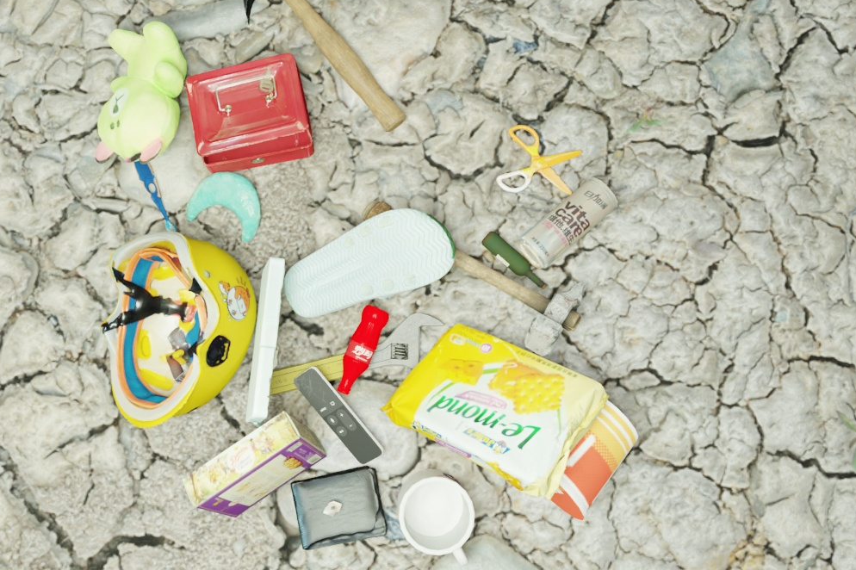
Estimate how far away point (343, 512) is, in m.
1.016
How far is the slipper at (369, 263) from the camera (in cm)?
103.2
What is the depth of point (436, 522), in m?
0.948
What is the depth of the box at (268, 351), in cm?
99.0
